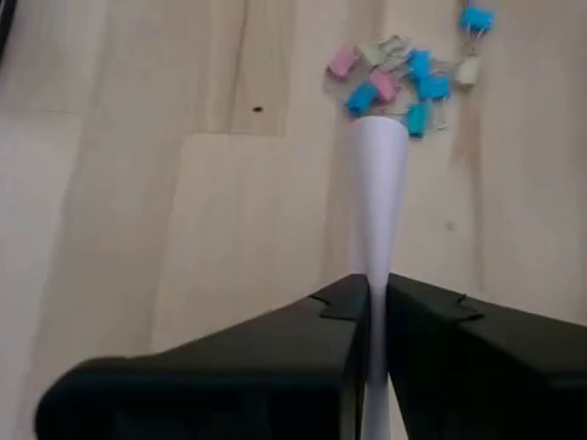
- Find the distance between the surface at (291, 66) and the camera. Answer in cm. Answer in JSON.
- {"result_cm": 19.8}
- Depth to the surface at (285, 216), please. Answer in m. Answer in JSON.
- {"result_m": 0.181}
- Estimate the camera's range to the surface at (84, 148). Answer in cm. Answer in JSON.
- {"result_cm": 19.2}
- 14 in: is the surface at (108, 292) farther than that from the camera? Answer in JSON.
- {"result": false}
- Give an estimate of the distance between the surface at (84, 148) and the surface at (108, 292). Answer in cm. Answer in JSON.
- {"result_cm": 6.8}
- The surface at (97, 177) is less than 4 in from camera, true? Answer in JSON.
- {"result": false}
